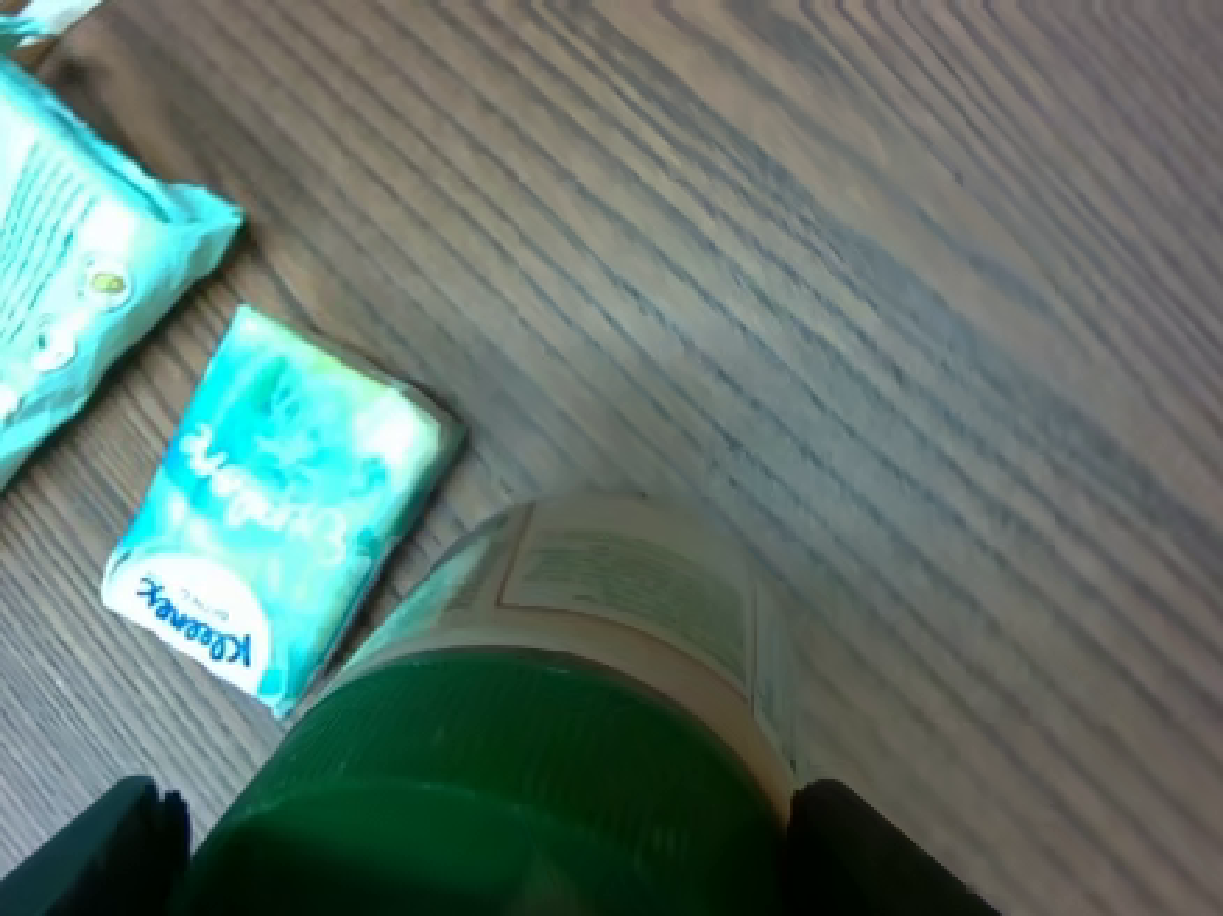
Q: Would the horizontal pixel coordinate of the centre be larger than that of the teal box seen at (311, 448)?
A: yes
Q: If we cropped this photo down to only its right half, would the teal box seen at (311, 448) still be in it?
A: no
